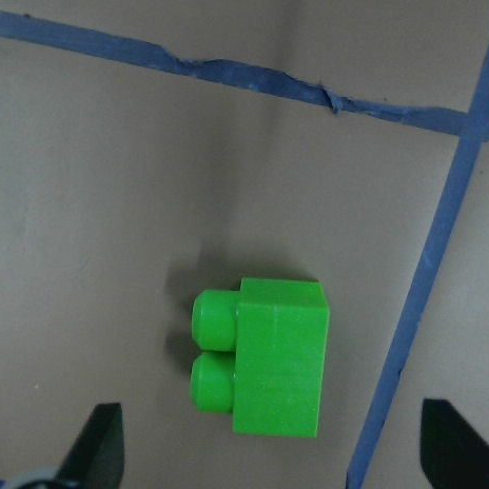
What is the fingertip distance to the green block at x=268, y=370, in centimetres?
4.4
